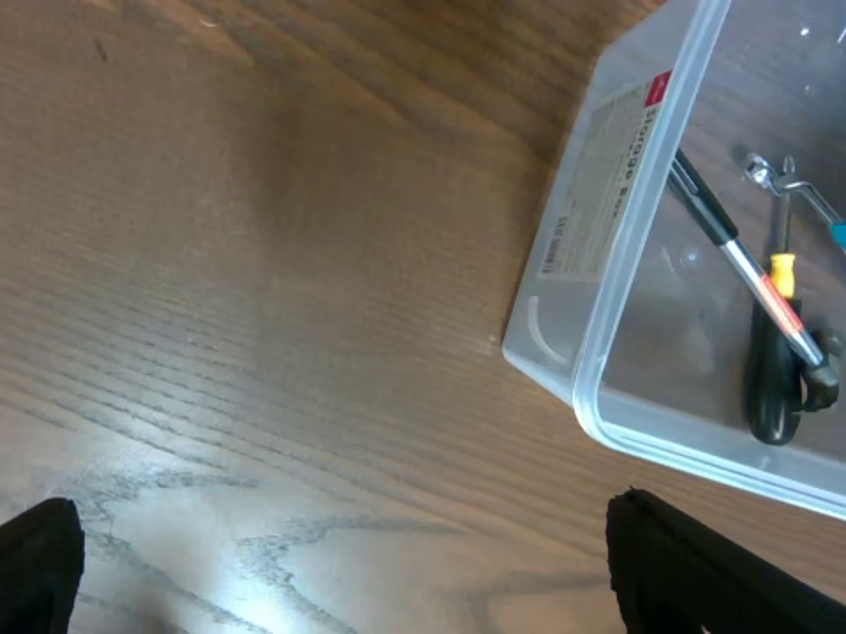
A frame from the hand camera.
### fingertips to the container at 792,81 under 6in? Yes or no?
No.

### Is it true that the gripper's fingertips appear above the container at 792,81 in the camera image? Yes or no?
No.

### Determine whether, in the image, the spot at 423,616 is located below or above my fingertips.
Below.

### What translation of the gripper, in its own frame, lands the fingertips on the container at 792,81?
8.8in right, then 2.1in up, then 9.9in forward.

